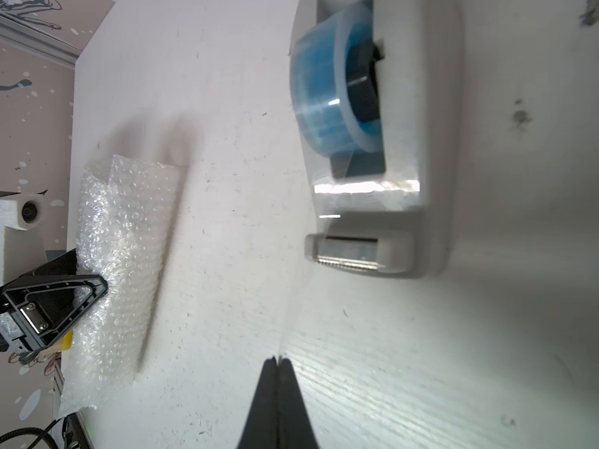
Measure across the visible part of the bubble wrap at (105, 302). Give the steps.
Physical size ~ 24.3 cm
Edge pixels: (84, 406), (134, 160)
Size in pixels = sqrt((134 - 84)**2 + (406 - 160)**2) = 251 px
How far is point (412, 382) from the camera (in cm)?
11.8
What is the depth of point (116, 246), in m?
0.234
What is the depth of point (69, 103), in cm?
65.9
